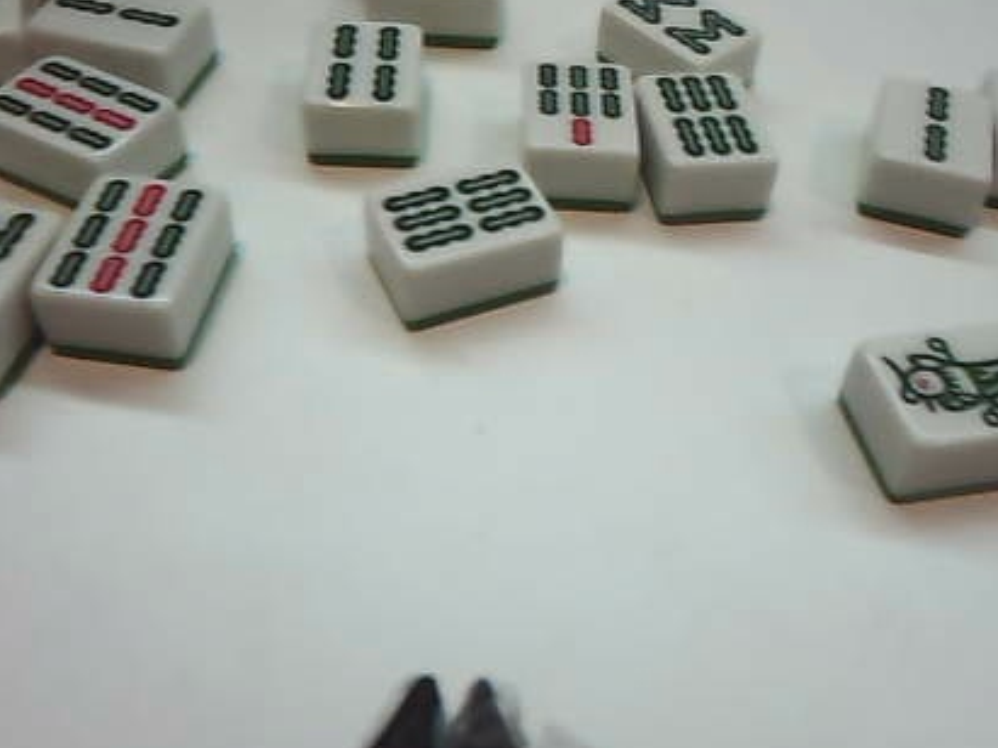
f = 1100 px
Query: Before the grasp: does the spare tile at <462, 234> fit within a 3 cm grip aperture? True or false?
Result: false
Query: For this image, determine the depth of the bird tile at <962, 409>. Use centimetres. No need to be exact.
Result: approx. 25 cm
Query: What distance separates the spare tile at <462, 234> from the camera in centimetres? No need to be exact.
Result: approx. 27 cm
